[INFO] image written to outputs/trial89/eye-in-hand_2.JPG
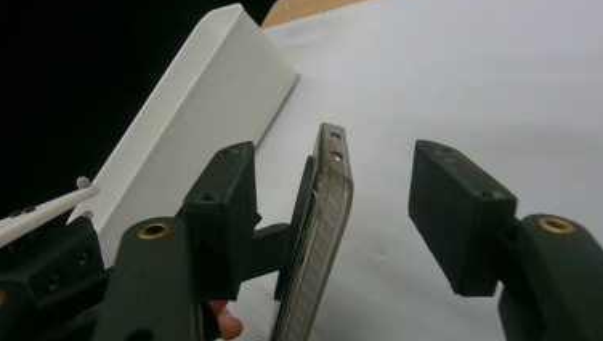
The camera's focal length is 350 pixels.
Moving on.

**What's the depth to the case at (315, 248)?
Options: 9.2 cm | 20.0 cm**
9.2 cm

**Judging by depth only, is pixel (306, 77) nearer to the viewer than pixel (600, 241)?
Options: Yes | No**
No

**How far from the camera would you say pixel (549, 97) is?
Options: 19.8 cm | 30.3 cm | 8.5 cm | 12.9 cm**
19.8 cm

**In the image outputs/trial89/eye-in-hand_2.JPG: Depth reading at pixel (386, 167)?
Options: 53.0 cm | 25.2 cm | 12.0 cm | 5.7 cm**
25.2 cm

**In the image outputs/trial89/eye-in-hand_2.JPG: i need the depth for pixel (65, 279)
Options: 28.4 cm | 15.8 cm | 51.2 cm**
15.8 cm

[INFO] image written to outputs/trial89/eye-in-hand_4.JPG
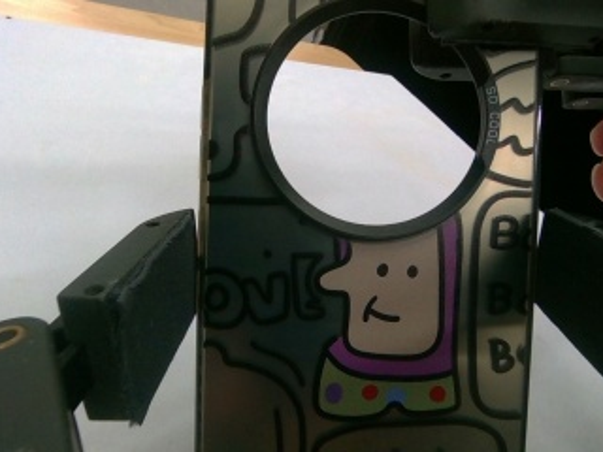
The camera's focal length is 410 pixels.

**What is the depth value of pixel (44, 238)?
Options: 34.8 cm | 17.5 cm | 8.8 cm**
17.5 cm

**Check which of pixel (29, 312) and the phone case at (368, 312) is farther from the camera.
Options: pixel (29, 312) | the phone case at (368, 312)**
pixel (29, 312)

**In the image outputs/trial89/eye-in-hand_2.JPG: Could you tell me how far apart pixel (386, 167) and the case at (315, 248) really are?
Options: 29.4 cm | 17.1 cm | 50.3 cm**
17.1 cm

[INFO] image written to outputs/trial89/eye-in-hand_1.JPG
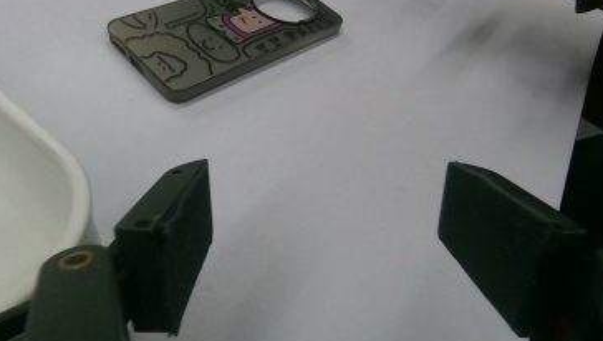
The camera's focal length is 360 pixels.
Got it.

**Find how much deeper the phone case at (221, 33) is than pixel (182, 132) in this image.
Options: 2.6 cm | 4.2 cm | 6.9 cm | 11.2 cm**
4.2 cm

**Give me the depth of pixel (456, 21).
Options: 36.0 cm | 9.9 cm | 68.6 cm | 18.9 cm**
36.0 cm

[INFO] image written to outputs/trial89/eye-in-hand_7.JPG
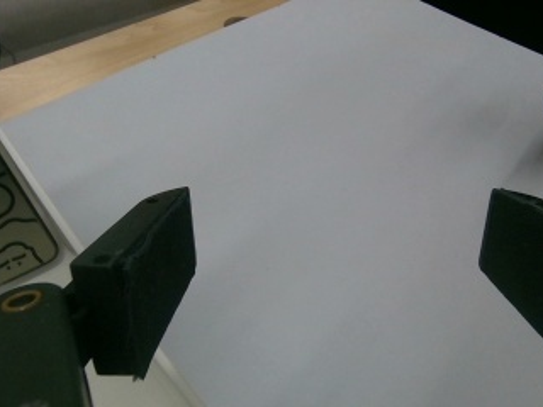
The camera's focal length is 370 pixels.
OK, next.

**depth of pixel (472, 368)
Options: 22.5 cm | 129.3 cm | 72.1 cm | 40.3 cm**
22.5 cm

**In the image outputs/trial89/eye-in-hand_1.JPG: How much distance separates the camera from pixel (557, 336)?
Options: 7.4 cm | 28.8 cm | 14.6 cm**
7.4 cm

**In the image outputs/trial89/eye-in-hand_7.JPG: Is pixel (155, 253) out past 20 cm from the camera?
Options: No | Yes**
No

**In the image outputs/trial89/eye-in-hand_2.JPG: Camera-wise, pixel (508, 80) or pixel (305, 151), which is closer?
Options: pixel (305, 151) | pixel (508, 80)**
pixel (508, 80)

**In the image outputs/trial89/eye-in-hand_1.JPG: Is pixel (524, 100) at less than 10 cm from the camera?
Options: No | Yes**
No

